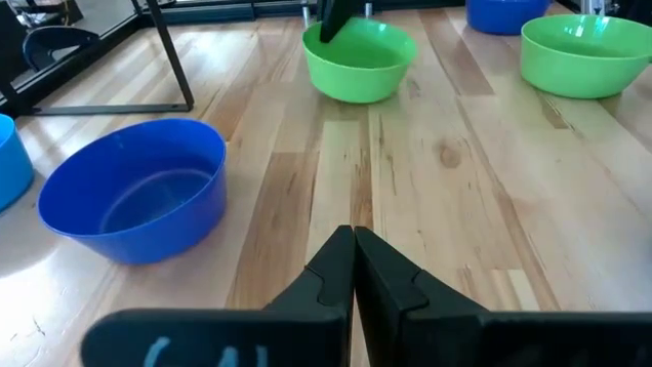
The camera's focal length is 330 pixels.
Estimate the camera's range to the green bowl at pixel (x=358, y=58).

362 millimetres

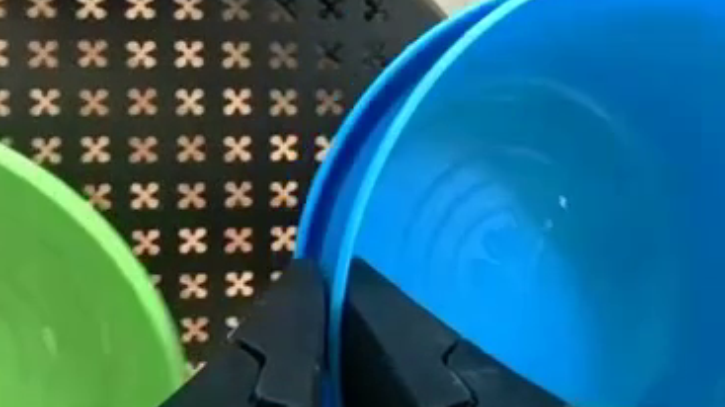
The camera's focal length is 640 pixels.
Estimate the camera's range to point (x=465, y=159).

145 millimetres

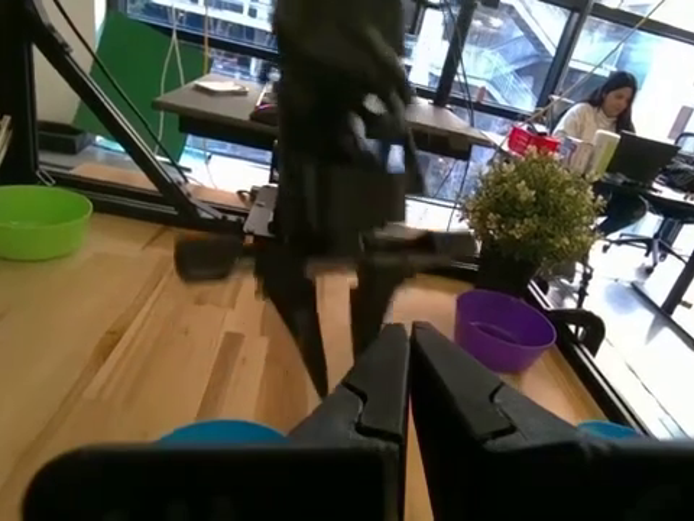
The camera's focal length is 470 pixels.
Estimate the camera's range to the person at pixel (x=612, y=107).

2923 millimetres

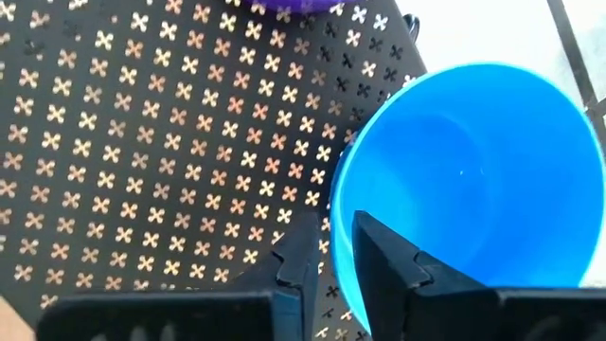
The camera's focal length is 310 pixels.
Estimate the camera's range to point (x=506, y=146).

199 millimetres

